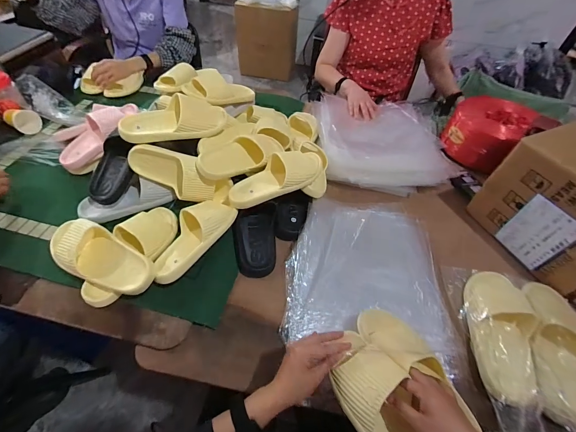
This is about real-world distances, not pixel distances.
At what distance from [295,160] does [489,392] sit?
0.58 metres

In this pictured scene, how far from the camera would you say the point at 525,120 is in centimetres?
80.1

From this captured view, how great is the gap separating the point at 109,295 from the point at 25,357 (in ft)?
2.62

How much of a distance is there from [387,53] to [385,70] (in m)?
0.06

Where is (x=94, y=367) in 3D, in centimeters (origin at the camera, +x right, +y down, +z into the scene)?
(-70.2, 54.9, 103.9)

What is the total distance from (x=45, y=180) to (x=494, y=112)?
127.4cm

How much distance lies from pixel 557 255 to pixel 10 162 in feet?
4.42

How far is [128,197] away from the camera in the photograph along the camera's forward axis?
73.6 centimetres

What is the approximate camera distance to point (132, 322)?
549mm

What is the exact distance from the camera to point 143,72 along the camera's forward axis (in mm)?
1052

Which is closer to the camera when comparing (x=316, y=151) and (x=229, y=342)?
(x=229, y=342)

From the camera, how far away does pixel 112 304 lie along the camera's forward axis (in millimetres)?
557

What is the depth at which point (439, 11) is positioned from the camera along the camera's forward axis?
3.185 ft

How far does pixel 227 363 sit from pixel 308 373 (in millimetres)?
194

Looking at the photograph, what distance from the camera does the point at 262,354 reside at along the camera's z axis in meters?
0.54

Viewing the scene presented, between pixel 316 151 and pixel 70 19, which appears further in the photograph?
pixel 70 19

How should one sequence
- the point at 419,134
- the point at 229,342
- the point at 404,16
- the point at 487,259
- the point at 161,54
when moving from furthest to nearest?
the point at 161,54, the point at 404,16, the point at 419,134, the point at 487,259, the point at 229,342

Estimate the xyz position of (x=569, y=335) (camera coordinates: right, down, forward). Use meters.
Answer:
(0.498, 0.211, 0.508)

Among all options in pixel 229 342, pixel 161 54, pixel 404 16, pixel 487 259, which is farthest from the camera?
pixel 161 54

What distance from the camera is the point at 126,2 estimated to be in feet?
3.51

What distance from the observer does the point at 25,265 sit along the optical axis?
628 mm

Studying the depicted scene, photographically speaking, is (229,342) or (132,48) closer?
(229,342)

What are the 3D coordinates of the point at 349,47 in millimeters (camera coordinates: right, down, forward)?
(228, -625, 1065)
